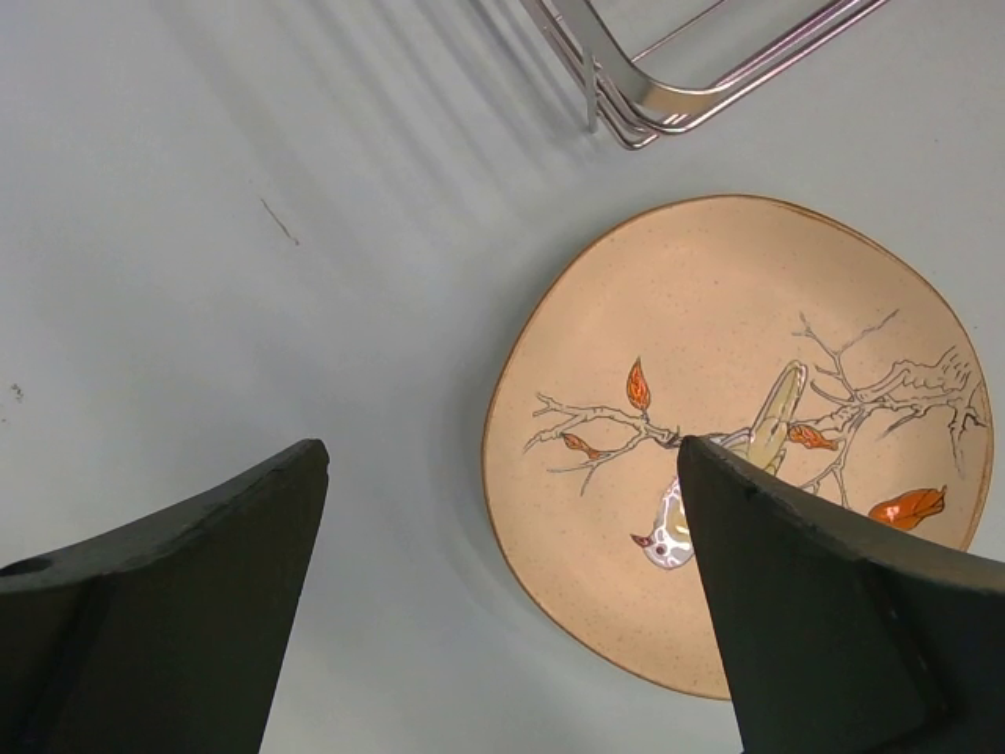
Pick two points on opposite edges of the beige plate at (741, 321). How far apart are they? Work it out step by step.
Physical size: about 20.1 cm
Edges: (510, 564), (938, 294)
Size in pixels = sqrt((938 - 510)^2 + (564 - 294)^2) = 506 px
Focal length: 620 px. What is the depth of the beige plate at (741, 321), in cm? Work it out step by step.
Depth = focal length * physical size / size in pixels = 620 * 20.1 / 506 = 24.6 cm
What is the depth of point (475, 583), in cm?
27.1
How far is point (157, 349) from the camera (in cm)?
26.6
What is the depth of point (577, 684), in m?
0.27
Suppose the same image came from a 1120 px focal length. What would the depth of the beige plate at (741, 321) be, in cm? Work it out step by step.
Depth = focal length * physical size / size in pixels = 1120 * 20.1 / 506 = 44.5 cm
